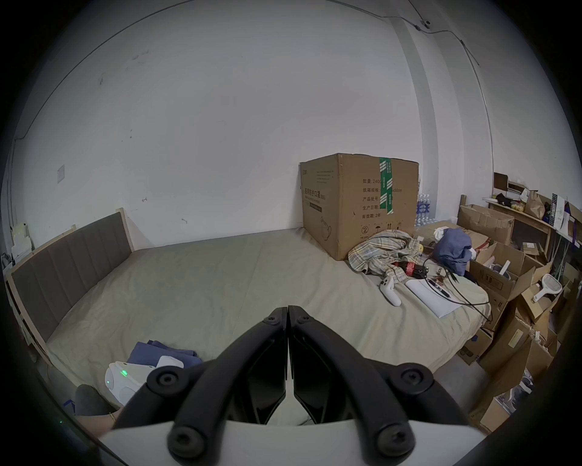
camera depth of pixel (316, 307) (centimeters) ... 51.9
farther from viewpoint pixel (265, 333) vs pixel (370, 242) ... pixel (370, 242)
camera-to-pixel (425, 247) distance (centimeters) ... 77.3
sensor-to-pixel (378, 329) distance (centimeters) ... 39.9
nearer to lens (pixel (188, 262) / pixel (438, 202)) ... pixel (188, 262)
